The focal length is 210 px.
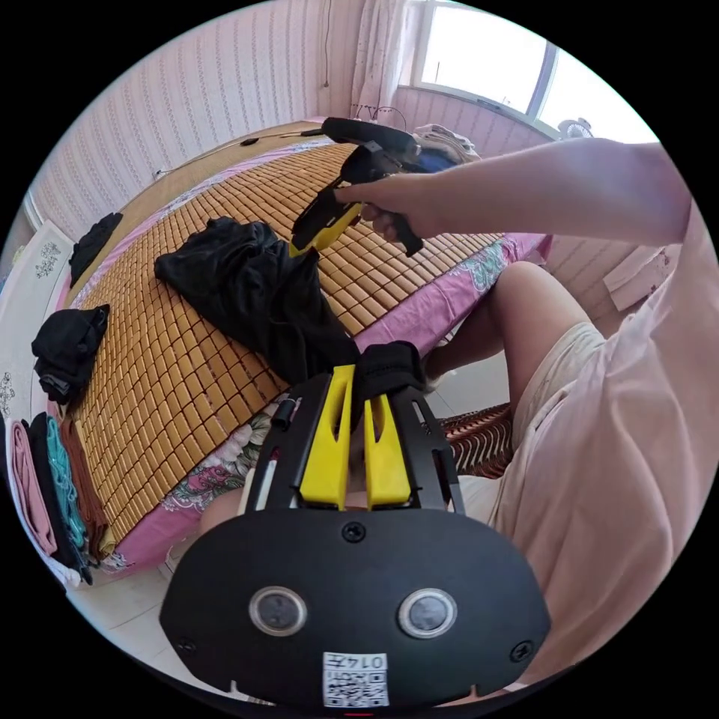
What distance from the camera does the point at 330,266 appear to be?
342 millimetres

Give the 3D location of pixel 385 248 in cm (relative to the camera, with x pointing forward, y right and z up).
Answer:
(36.6, 4.5, 22.9)

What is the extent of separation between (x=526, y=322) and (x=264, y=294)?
1.475 feet

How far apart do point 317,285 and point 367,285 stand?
8.2cm

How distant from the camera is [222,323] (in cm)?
28.8

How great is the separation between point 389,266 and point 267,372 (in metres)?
0.271

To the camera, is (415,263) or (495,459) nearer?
(495,459)

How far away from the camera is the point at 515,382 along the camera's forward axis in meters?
0.305

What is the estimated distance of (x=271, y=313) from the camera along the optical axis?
28.2 centimetres

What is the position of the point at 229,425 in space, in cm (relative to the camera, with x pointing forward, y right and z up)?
(25.0, -18.1, -7.9)

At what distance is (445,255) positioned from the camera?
38.0 centimetres

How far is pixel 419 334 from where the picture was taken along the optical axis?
342 mm

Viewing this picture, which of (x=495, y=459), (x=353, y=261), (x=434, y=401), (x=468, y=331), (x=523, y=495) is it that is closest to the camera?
(x=523, y=495)

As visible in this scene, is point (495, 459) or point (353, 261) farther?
point (353, 261)

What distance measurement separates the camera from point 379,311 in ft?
1.045

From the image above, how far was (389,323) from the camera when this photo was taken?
319 mm

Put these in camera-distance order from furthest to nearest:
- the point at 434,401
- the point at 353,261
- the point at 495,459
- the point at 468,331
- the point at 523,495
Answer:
1. the point at 434,401
2. the point at 468,331
3. the point at 353,261
4. the point at 495,459
5. the point at 523,495

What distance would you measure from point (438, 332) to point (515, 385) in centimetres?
16.7

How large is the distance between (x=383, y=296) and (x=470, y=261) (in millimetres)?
235

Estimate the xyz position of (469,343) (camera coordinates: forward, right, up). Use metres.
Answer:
(0.557, 0.306, 0.070)

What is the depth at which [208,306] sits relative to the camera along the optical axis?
11.45 inches

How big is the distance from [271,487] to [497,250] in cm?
61.3

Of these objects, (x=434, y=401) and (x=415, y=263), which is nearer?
(x=415, y=263)
